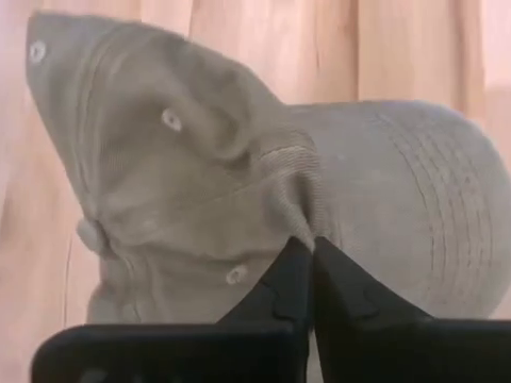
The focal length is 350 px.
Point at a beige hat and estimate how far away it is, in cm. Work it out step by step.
Position in the image: (215, 170)
Endpoints: (65, 168), (504, 168)
Size in pixels = 504 − 65 = 439 px
Actual size ≈ 17.8 cm
Distance = focal length × actual size / size in pixels = 350 × 17.8 / 439 = 14.2 cm
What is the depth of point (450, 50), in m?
0.264
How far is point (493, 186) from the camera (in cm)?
13.0
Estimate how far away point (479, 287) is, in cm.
12.7
